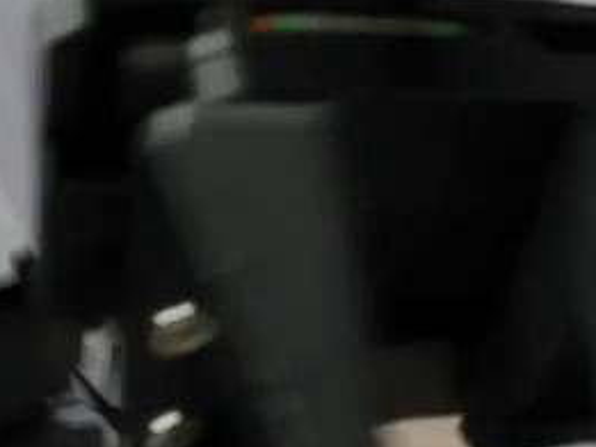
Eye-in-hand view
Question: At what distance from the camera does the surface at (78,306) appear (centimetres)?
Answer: Maybe 17.7cm.

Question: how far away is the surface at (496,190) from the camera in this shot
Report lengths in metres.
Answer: The camera is 0.156m from the surface at (496,190).

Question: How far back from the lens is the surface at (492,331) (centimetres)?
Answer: 18.1cm from the camera.

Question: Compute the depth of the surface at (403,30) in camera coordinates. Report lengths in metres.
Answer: Its depth is about 0.156m.

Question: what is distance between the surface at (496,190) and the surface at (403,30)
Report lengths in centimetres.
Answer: I'd say 2.5cm.

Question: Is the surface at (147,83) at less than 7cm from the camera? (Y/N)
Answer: N

